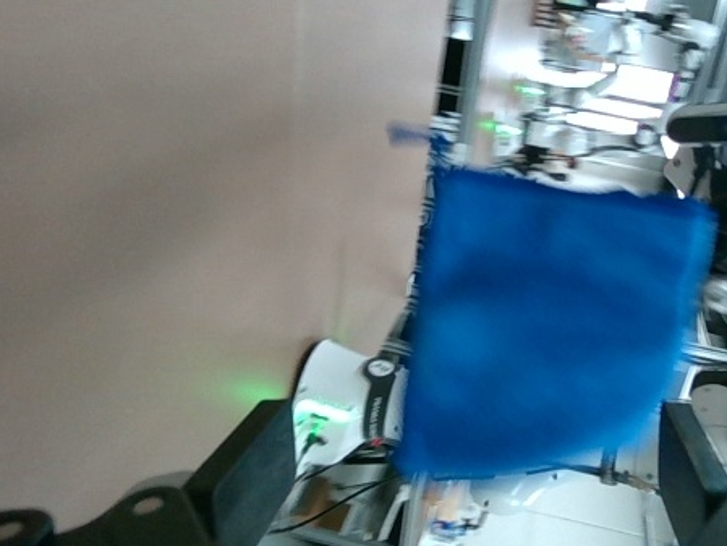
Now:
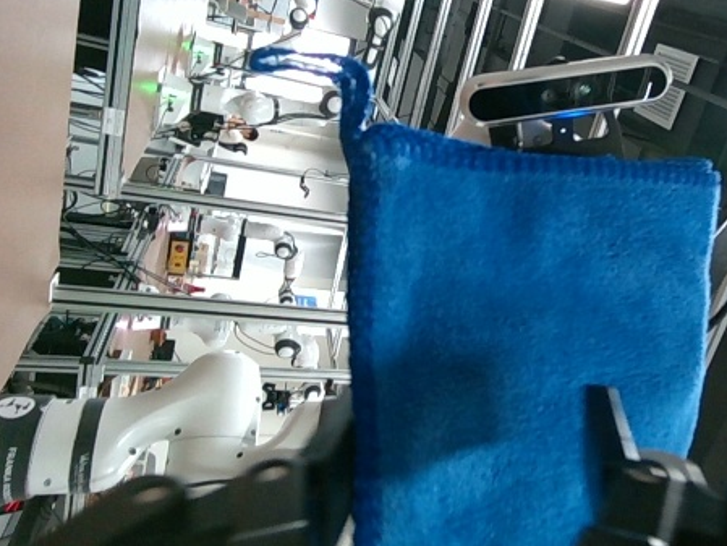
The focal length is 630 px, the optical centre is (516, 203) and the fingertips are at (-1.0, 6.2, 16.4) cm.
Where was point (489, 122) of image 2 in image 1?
[687, 144]
